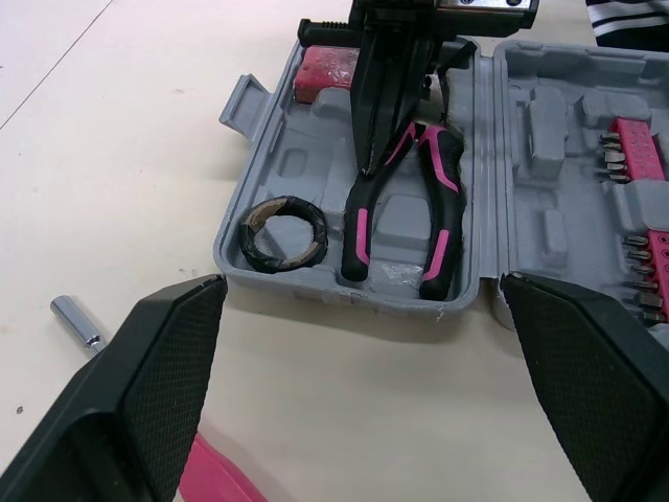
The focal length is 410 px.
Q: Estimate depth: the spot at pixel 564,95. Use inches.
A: 10.1
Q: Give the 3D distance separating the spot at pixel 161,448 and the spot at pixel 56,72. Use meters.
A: 0.366
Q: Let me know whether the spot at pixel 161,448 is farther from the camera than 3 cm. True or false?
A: true
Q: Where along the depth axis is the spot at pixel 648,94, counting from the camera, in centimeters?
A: 25.3
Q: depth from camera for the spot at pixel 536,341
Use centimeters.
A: 8.6
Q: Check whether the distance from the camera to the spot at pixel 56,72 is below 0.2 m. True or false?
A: false
